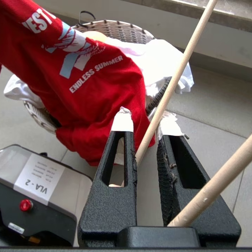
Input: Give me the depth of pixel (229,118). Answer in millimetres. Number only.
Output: 821
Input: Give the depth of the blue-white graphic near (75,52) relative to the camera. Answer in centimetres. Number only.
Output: 41.6
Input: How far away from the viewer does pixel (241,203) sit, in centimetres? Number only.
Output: 71.5
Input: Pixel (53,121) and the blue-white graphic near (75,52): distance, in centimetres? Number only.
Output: 20.2
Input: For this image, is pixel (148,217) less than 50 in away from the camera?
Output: Yes
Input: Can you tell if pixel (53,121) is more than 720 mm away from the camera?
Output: No
